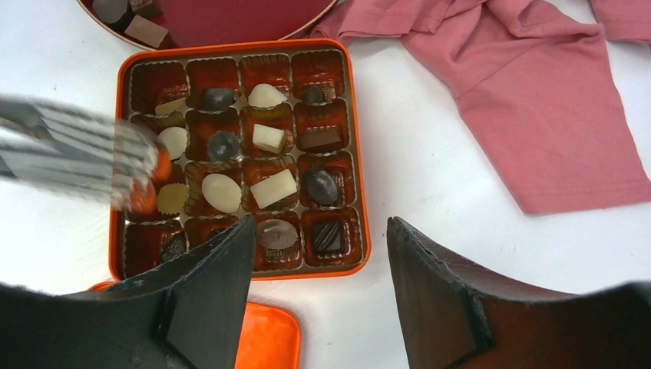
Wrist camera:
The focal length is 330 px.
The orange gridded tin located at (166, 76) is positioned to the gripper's left.
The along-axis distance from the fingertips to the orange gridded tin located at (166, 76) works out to 16.7cm.
